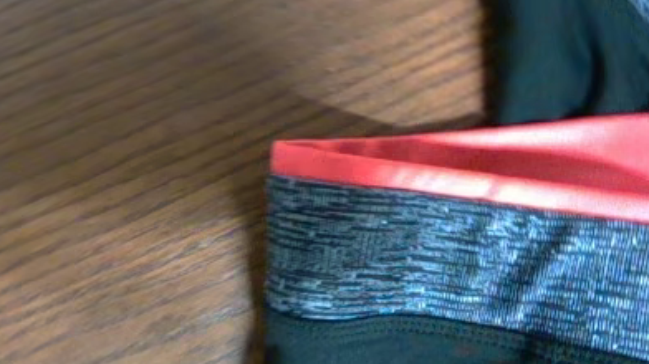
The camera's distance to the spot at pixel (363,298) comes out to 151 mm.
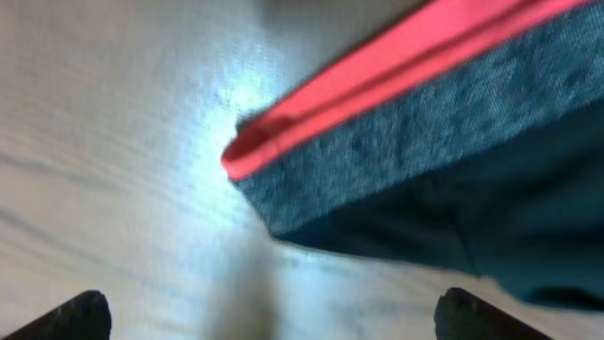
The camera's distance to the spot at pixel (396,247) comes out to 189 mm.
